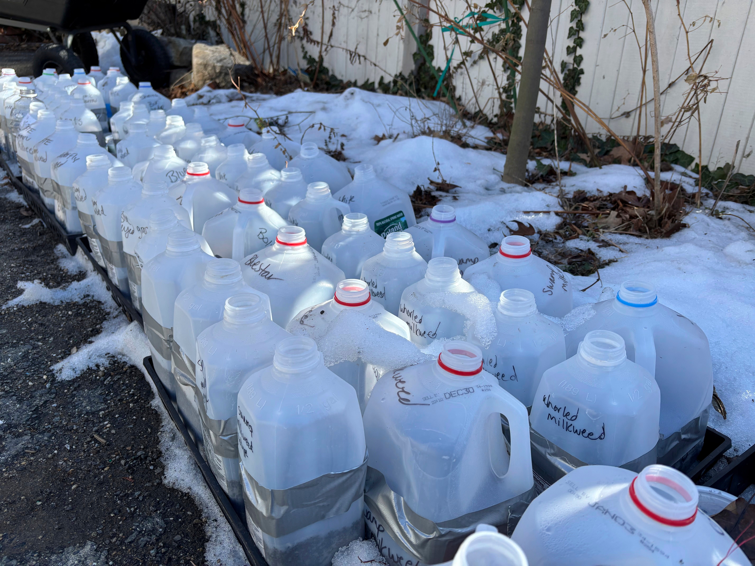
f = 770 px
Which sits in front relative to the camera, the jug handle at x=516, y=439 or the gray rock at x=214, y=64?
The jug handle

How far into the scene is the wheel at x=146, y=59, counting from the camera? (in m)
Around 3.754m

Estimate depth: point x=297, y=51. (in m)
Around 4.156m

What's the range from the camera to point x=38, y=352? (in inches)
Around 65.3in

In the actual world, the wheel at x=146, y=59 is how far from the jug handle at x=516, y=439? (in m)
Around 3.327m

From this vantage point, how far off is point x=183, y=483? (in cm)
Around 132.0cm

